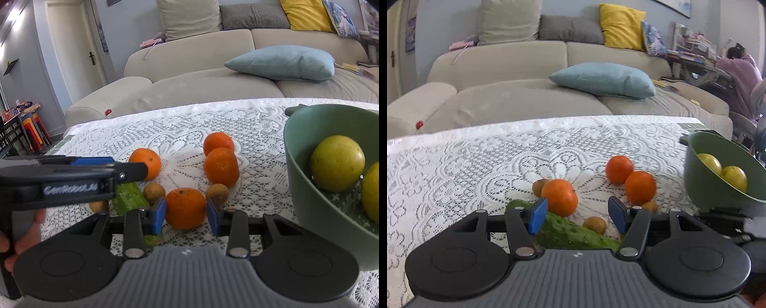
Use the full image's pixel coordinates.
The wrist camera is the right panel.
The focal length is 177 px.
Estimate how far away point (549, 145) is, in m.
0.351
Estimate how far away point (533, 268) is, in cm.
5.1
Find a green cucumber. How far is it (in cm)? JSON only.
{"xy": [574, 233], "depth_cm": 15.1}
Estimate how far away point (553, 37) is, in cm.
101.2
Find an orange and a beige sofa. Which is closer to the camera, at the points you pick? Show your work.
Orange: at (560, 197), depth ≈ 18.8 cm
Beige sofa: at (529, 90), depth ≈ 65.7 cm
Comparison: 18.8 < 65.7
Closer: orange
